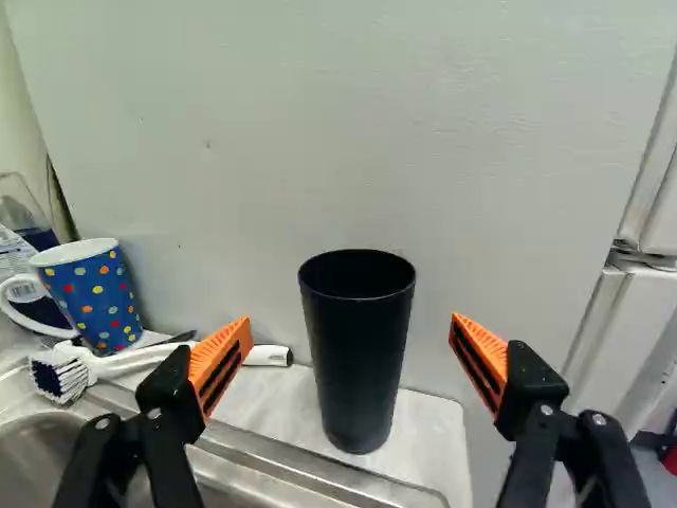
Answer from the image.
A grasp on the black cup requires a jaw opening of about 6.9 cm.
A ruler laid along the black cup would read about 18.0 cm.
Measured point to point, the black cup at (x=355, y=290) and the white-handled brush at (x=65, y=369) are 32.1 cm apart.
